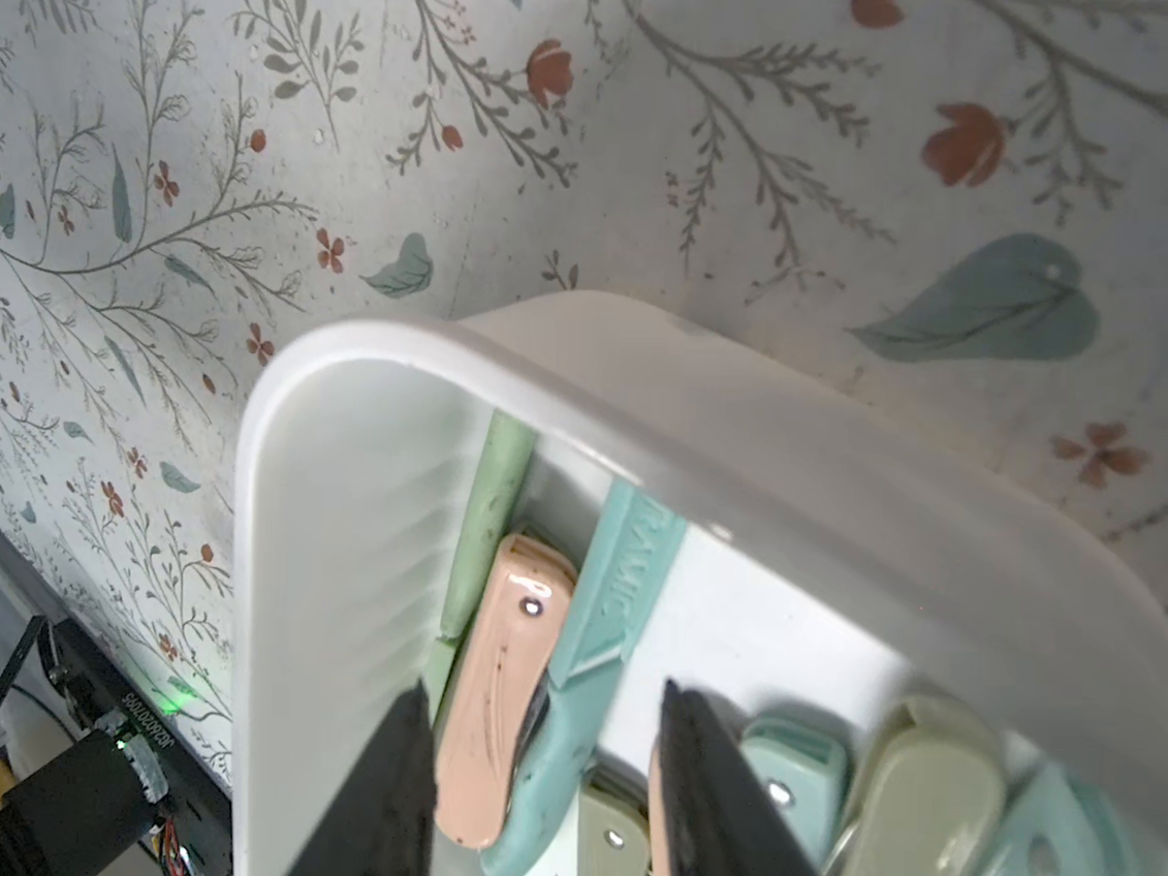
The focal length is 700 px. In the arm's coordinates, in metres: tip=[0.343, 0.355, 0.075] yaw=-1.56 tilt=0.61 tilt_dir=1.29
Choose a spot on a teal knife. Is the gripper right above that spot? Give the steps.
Teal knife: at (637, 537)
Spot straight below the gripper: (733, 509)
Offset right in the image ≈ -0.017 m
Offset up in the image ≈ -0.007 m
Image right, in the arm's axes = (cos(yaw), sin(yaw)) = (cos(-1.56), sin(-1.56)) = (0.011, -1.000)
Image up, in the arm's axes = (-sin(yaw), cos(yaw)) = (1.000, 0.011)
Move = offset right × image right + offset up × image up = -0.017 × (0.011, -1.000) + (-0.007) × (1.000, 0.011) = (-0.007, 0.017) m
Target = tip + move = (0.343, 0.355) + (-0.007, 0.017) = (0.336, 0.372) m
Length of the move = √((-0.007)² + 0.017²) = 0.018 m
Lined up (within 0.02 m)? 0.018 < 0.02, so yes
